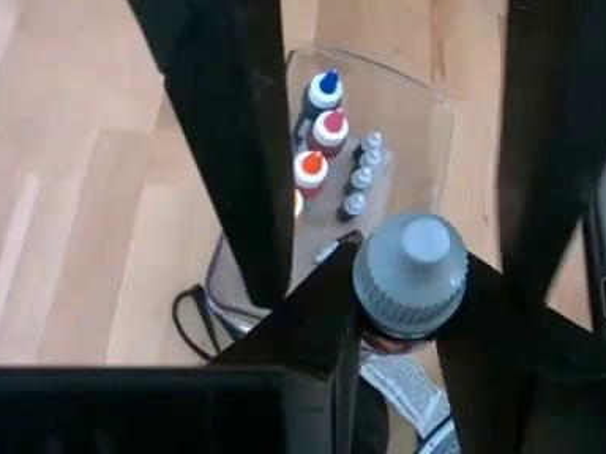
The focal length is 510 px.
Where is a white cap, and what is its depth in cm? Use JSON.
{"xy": [409, 270], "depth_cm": 7.7}
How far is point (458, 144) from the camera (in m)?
0.58
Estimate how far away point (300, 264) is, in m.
0.47
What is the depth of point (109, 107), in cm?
47.6
